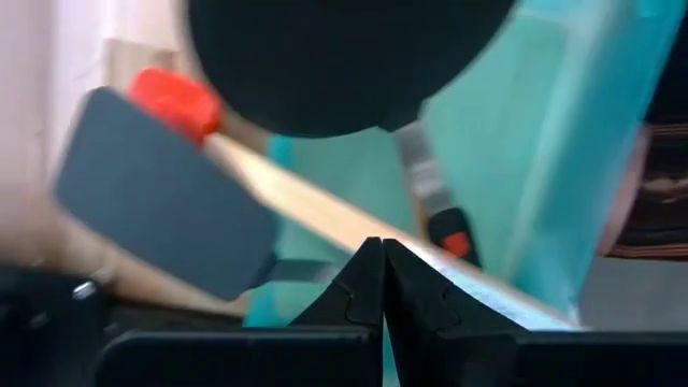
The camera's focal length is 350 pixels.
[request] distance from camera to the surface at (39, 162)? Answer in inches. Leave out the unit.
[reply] 9.2
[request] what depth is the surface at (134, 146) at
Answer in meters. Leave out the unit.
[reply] 0.171
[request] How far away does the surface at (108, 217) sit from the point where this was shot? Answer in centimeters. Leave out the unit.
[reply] 18.0
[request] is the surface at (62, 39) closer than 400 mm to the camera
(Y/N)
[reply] Y.
